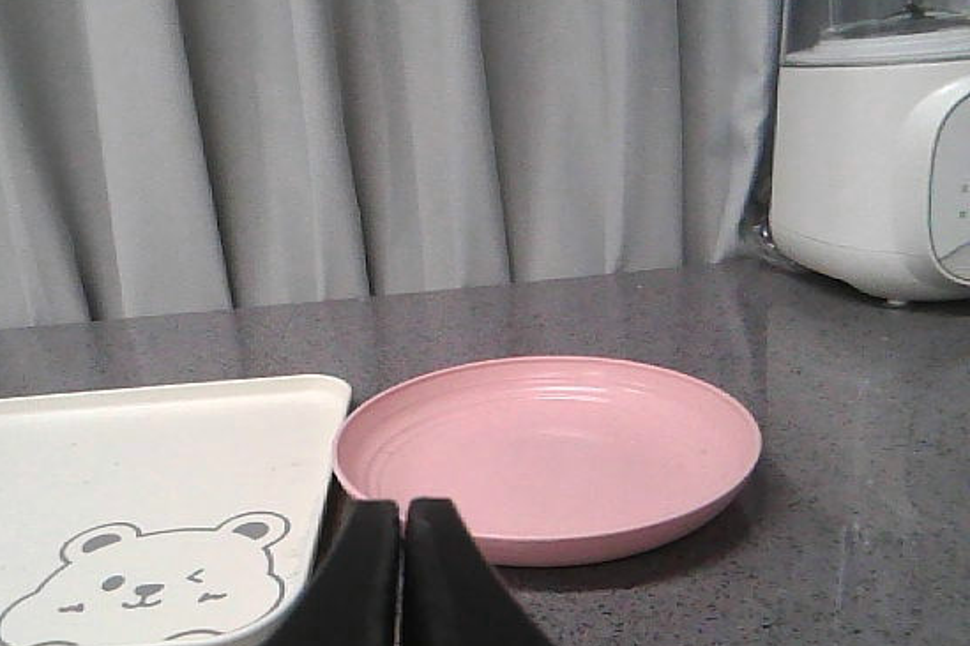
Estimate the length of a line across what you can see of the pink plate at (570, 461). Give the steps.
Actual size ≈ 18.7 cm
Opposite edges: (334, 461), (755, 461)
Size in the image = 755 - 334 = 421 px
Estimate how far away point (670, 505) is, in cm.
38.0
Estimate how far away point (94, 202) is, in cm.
79.3
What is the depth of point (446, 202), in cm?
78.4
